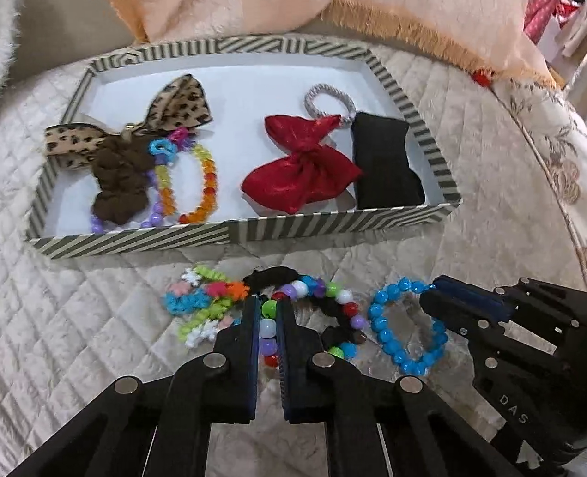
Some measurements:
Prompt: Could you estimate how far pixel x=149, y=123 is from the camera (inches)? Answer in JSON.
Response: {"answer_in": 7.7}

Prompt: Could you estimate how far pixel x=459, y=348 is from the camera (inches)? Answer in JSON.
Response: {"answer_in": 7.2}

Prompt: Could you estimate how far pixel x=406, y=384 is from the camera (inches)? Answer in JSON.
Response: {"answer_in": 2.6}

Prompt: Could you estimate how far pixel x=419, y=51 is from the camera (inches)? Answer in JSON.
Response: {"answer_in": 15.6}

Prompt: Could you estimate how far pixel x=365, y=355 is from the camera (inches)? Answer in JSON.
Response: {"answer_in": 6.8}

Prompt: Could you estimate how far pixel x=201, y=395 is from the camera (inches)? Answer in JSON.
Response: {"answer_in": 2.4}

